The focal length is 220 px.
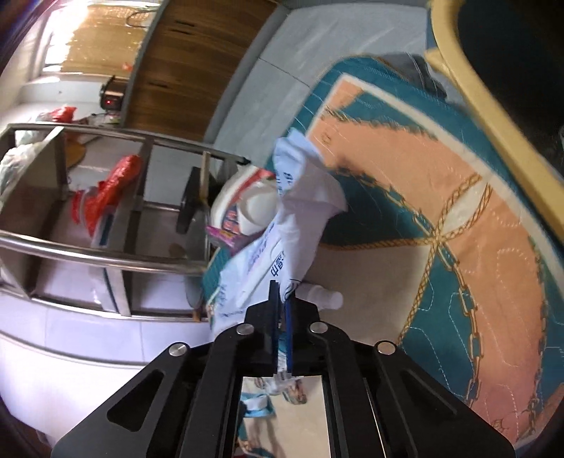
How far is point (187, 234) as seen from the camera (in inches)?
27.28

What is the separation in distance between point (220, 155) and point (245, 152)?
0.181 metres

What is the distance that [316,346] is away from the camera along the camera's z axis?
75 millimetres

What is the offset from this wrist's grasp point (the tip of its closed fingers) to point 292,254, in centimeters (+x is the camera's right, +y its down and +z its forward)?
(0.4, -2.6, -2.0)

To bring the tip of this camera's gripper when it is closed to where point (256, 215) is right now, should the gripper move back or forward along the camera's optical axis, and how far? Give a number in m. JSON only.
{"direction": "forward", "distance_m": 0.098}

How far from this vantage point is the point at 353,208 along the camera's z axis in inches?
6.39

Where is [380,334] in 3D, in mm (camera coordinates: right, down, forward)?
(68, 70, 127)

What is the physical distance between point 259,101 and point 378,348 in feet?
3.748

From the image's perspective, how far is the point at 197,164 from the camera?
1.306 meters

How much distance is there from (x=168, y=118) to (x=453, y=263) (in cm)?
170.2

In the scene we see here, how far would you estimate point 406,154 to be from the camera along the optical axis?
0.402 ft

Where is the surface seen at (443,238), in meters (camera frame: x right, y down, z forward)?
(0.093, 0.003, 0.100)

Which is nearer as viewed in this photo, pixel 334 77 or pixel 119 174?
pixel 334 77

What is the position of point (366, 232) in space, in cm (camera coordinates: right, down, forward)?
(6.1, -0.1, 15.0)

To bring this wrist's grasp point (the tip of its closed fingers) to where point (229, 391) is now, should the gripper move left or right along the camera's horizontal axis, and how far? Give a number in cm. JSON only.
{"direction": "left", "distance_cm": 1.7}

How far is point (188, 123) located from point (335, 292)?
5.384 ft

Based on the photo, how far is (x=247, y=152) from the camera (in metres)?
0.958

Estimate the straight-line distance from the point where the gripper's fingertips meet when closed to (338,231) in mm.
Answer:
73

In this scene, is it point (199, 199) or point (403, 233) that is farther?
point (199, 199)

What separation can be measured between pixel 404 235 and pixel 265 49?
1.503 meters

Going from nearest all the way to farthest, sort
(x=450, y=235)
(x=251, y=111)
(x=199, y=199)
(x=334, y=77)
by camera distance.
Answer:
(x=450, y=235) < (x=334, y=77) < (x=199, y=199) < (x=251, y=111)

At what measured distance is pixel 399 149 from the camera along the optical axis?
0.127 m

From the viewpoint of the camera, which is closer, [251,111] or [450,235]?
[450,235]

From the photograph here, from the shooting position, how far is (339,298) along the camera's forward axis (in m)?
0.154

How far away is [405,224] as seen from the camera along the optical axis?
0.406ft

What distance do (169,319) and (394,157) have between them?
0.781 m

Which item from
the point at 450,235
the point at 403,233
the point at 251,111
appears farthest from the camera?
the point at 251,111
